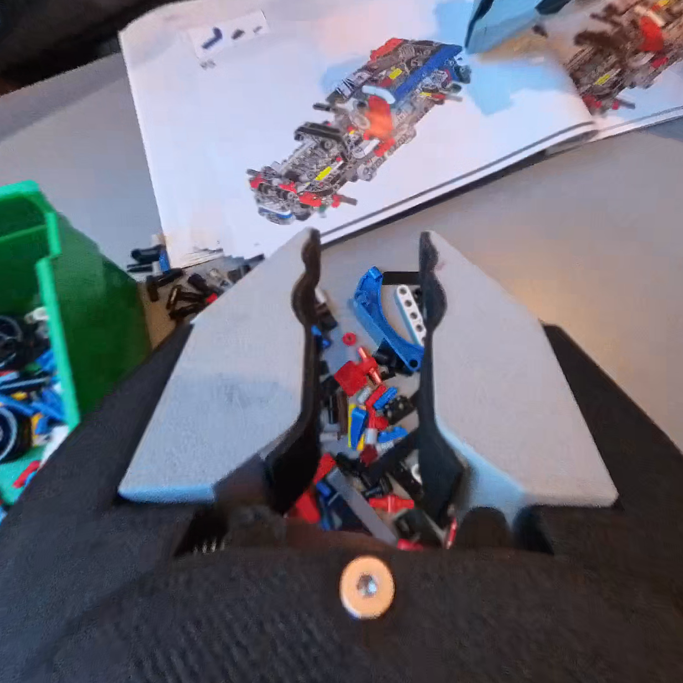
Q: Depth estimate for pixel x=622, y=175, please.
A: Around 10.5 inches.
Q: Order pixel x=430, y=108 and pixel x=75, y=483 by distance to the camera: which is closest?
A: It's pixel x=75, y=483.
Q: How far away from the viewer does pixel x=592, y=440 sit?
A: The camera is 2.8 inches from pixel x=592, y=440.
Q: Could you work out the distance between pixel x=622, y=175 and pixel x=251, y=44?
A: The distance is about 10.5 inches.
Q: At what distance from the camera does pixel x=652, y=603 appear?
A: Depth: 2.2 inches.
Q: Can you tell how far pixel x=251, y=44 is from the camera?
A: Roughly 11.3 inches.
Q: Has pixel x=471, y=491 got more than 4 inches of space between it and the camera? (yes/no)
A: No
